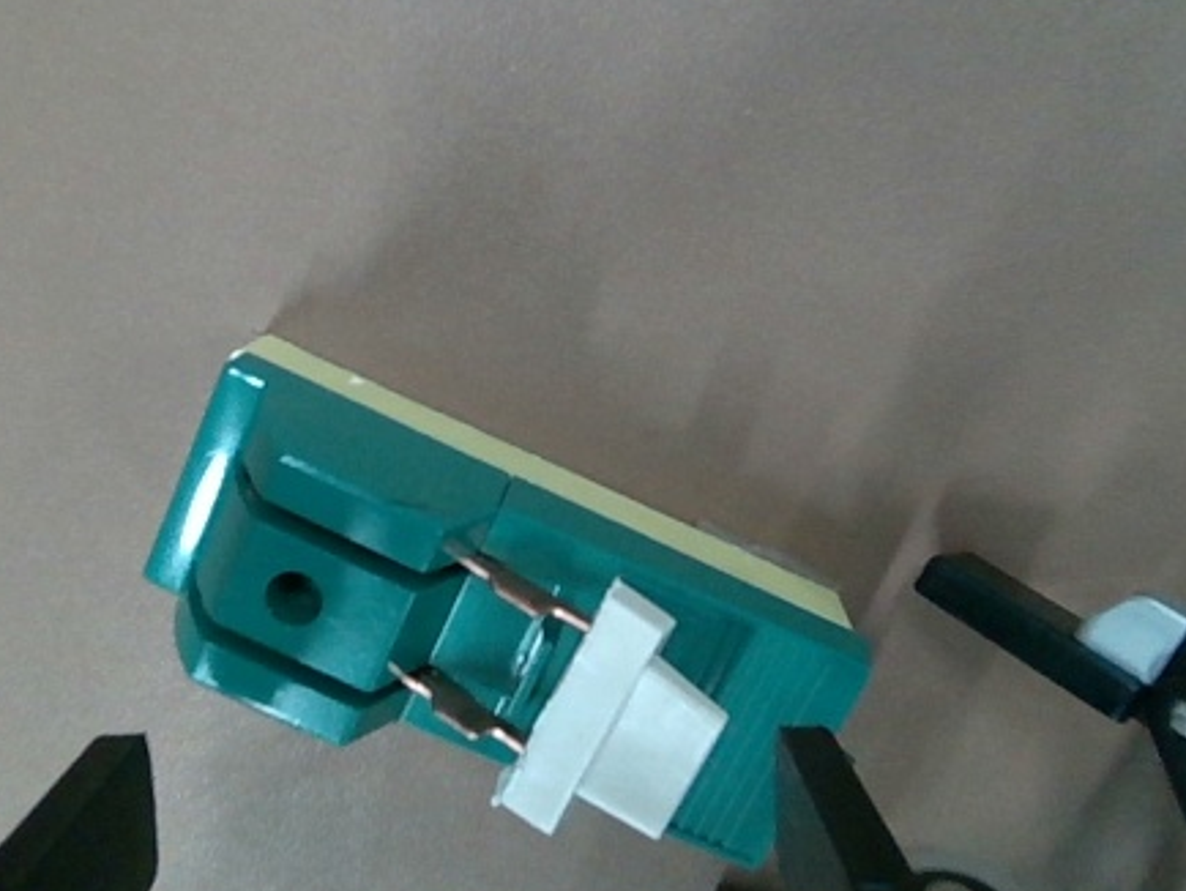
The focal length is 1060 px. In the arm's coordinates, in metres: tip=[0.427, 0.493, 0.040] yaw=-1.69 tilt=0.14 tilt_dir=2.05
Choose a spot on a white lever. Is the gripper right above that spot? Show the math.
White lever: at (613, 731)
Where the gripper would land: (468, 742)
Error right in the picture: about 0.022 m
Error up in the picture: about 0.006 m
Picture right, in the arm's axes = (cos(yaw), sin(yaw)) = (cos(-1.69), sin(-1.69)) = (-0.119, -0.993)
Picture up, in the arm's axes = (-sin(yaw), cos(yaw)) = (0.993, -0.119)
Move = error right * picture right + error up * picture up = 0.022 * (-0.119, -0.993) + 0.006 * (0.993, -0.119) = (0.003, -0.023) m
Goal = tip + move = (0.427, 0.493) + (0.003, -0.023) = (0.430, 0.470) m
Distance to move = sqrt(0.003^2 + (-0.023)^2) = 0.023 m
Lined up (within 0.02 m)? 0.023 >= 0.02, so no
